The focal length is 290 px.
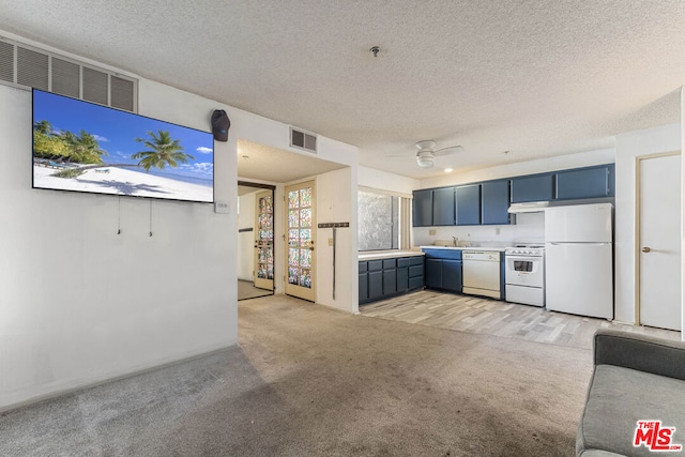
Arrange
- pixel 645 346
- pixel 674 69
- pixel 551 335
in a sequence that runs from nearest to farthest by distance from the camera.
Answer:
pixel 645 346 < pixel 674 69 < pixel 551 335

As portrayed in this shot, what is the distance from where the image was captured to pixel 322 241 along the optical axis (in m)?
4.93

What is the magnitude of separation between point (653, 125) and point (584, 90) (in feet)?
5.90

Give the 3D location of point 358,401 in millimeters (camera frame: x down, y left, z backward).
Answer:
(1224, -110, -2064)

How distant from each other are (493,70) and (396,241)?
4.59 m

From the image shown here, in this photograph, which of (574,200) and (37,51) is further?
(574,200)

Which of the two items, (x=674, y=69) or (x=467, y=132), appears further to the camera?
(x=467, y=132)

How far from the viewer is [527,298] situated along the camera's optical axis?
4.82 meters

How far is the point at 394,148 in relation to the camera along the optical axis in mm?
4543

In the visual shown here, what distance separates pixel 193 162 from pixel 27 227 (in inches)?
48.6

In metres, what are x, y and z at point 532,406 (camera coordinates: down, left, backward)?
(1.22, -1.31, -2.01)

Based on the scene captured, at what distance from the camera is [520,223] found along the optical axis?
548 cm

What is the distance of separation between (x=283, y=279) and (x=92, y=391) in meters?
3.65

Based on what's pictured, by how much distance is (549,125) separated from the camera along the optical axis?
3.62 metres

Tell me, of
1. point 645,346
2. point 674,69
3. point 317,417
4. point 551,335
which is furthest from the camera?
point 551,335

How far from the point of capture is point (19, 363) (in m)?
2.03

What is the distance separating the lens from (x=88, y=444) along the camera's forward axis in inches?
65.6

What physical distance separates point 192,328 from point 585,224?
17.1 feet

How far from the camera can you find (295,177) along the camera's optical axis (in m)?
5.22

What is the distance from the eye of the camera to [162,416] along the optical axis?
1923mm

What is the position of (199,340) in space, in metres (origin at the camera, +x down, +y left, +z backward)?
(1.10, 1.40, -2.87)

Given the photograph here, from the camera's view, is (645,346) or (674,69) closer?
(645,346)

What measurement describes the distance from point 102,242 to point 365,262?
3456 millimetres
